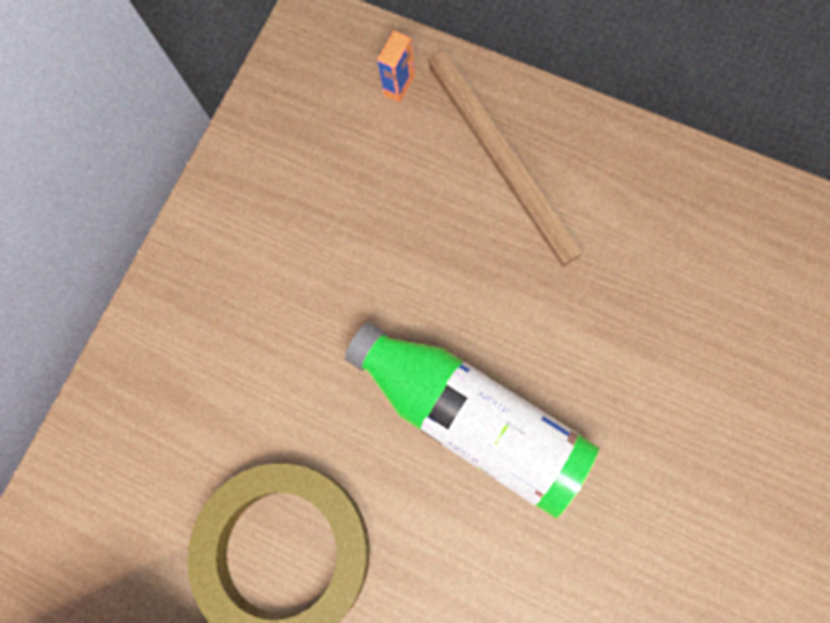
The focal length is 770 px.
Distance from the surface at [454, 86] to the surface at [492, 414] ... 24.3 cm
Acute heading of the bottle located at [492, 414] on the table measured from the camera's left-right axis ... 33 degrees
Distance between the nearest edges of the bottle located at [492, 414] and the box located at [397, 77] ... 17.2 cm
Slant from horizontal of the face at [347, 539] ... 0 degrees
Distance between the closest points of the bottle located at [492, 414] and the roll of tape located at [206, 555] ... 5.9 cm
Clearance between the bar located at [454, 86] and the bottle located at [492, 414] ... 9.6 cm
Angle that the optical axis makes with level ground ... 77 degrees
